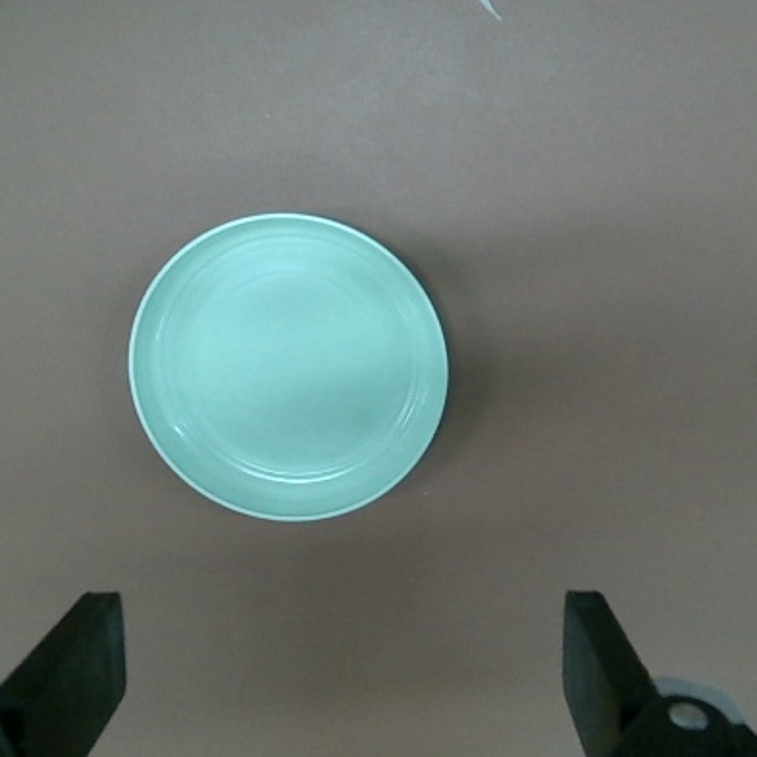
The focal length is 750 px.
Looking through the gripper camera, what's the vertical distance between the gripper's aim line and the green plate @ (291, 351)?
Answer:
up: 0.018 meters
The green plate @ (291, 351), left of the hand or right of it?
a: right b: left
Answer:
b: left
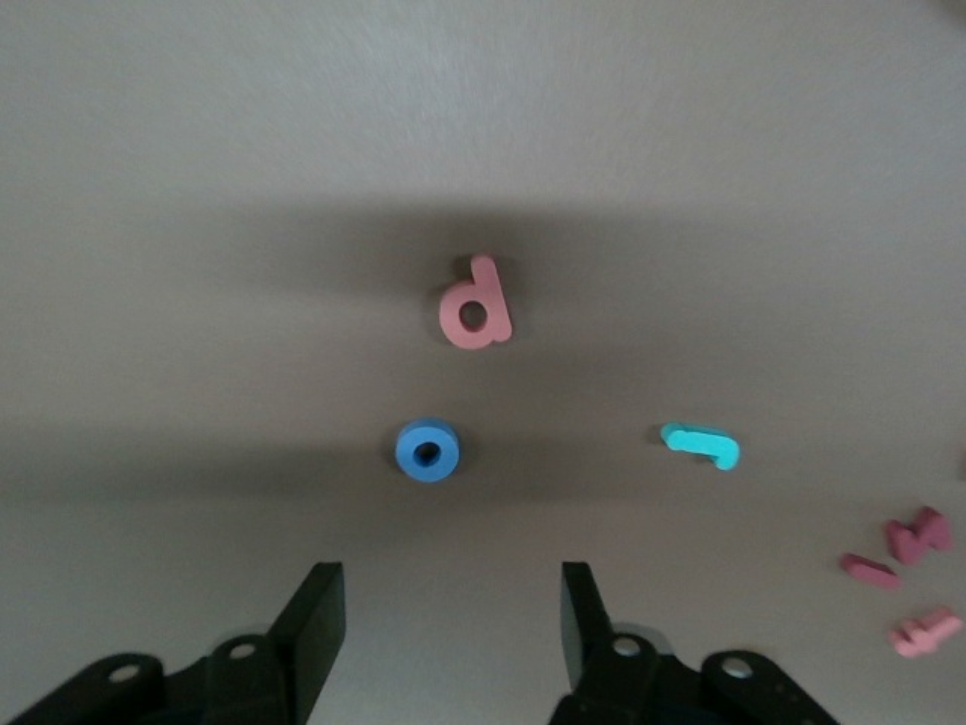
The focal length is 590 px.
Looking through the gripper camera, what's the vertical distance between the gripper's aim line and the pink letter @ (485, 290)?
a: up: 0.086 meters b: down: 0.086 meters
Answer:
a: up: 0.086 meters
